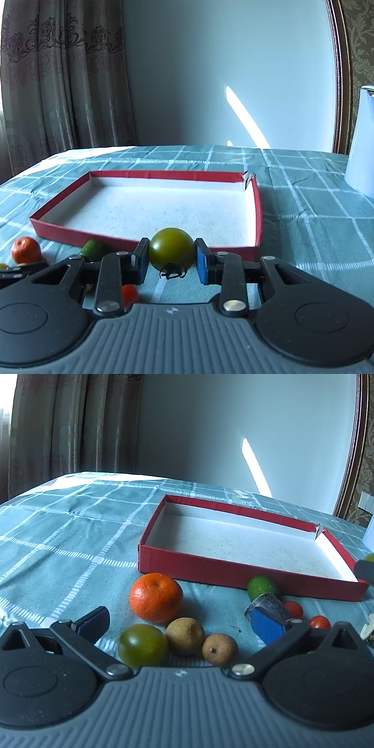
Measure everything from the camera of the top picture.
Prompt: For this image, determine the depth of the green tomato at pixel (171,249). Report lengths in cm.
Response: roughly 11.9 cm

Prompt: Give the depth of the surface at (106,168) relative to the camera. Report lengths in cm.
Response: roughly 52.8 cm

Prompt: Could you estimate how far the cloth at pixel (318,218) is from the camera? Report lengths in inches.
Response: roughly 11.4 in

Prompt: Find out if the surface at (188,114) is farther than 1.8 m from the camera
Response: no

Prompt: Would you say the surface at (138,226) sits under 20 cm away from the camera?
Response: no

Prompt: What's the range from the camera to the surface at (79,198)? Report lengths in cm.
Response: roughly 37.9 cm

